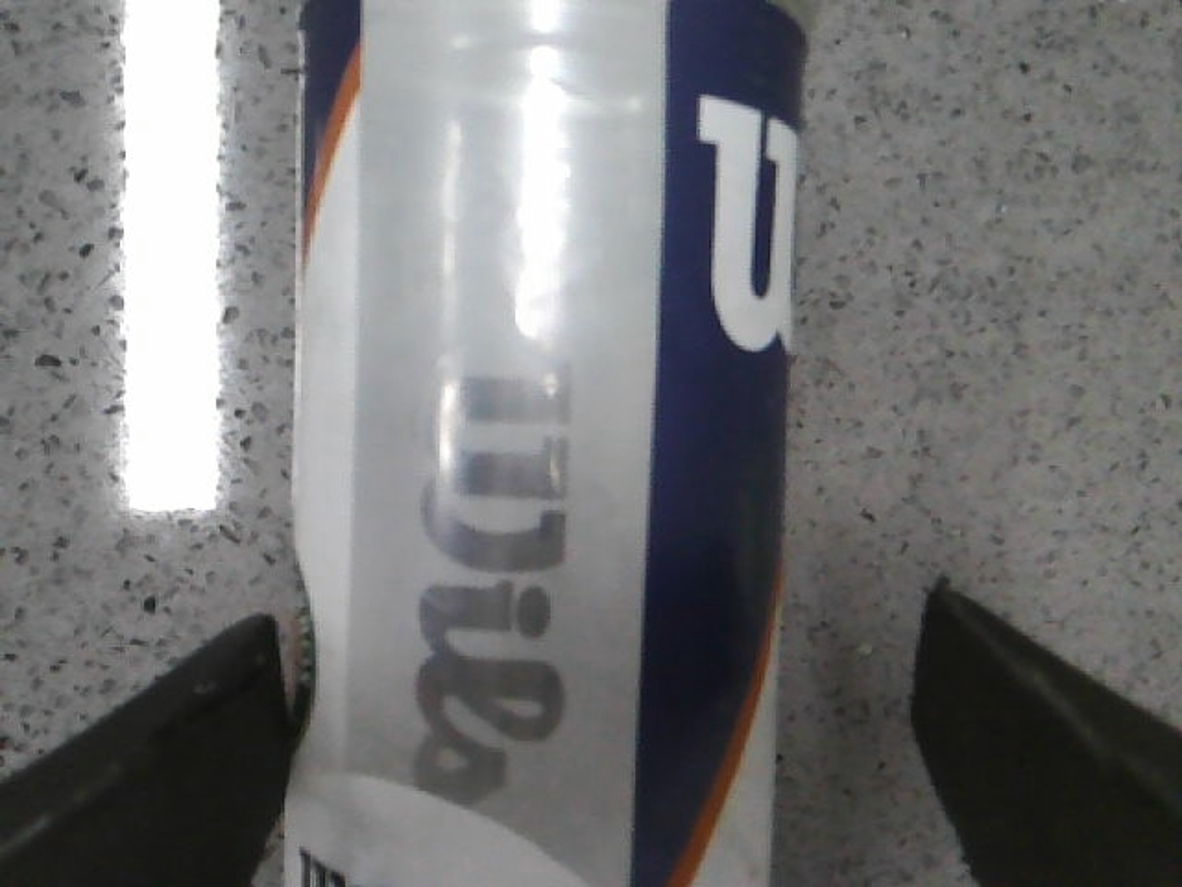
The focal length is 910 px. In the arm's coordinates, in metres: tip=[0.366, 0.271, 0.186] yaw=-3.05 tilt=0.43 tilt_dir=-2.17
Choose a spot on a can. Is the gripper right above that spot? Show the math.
Can: at (551, 183)
Going straight down, the gripper lands at: (608, 671)
Offset right in the picture ~ -0.013 m
Offset up in the picture ~ 0.054 m
Picture right, in the arm's axes = (cos(yaw), sin(yaw)) = (cos(-3.05), sin(-3.05)) = (-0.996, -0.091)
Picture up, in the arm's axes = (-sin(yaw), cos(yaw)) = (0.091, -0.996)
Move = offset right * picture right + offset up * picture up = -0.013 * (-0.996, -0.091) + 0.054 * (0.091, -0.996) = (0.018, -0.053) m
New position = tip + move = (0.366, 0.271) + (0.018, -0.053) = (0.384, 0.218) m
Length of the move = sqrt(0.018**2 + (-0.053)**2) = 0.056 m
Lined up (within 0.02 m)? 0.056 >= 0.02, so no
